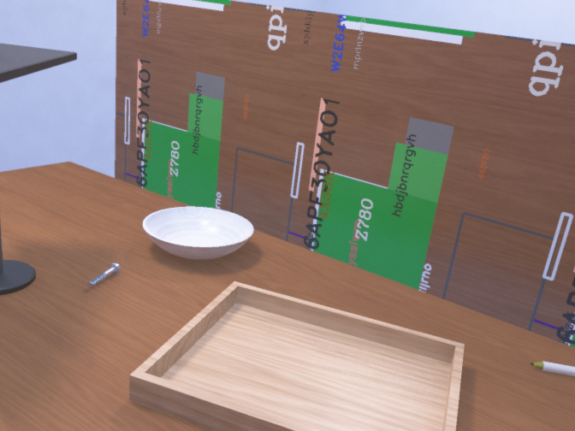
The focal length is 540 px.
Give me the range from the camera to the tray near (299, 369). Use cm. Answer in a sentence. From the viewpoint of this photo, the tray near (299, 369) is 45.6 centimeters away.
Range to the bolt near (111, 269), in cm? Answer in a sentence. From the lens, the bolt near (111, 269) is about 57.7 centimeters away.
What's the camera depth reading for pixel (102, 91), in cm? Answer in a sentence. The photo places pixel (102, 91) at a depth of 269.3 centimeters.
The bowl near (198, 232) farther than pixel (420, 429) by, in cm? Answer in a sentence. Seen from the camera, the bowl near (198, 232) lies further off than pixel (420, 429) by about 30.2 centimeters.
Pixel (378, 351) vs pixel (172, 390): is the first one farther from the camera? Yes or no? Yes.
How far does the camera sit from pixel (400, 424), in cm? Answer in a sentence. Pixel (400, 424) lies at roughly 40.4 centimeters from the camera.
